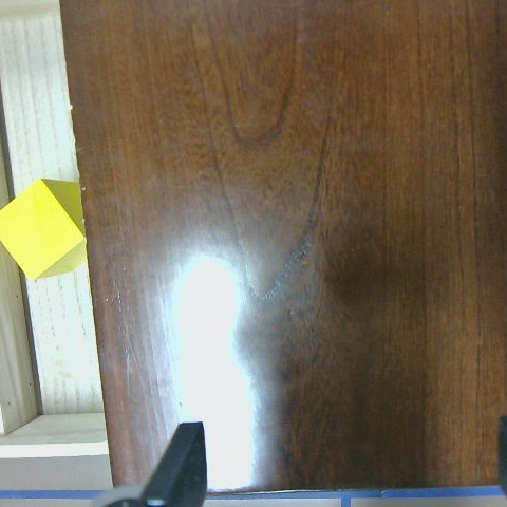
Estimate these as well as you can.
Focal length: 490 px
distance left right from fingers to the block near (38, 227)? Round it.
Left 19 centimeters
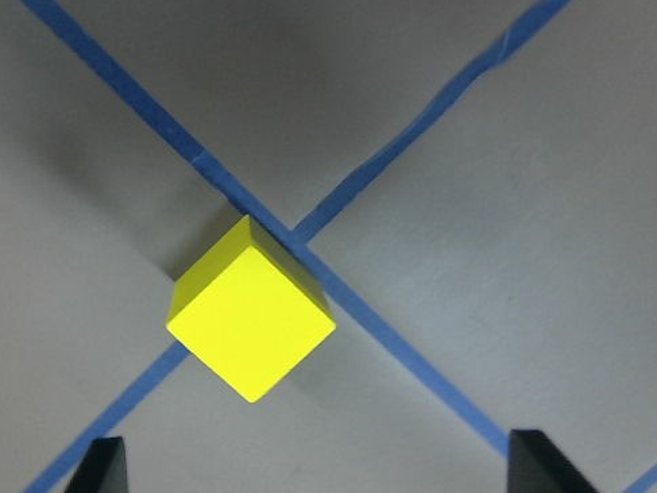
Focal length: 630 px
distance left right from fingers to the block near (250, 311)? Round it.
Left 2 centimeters
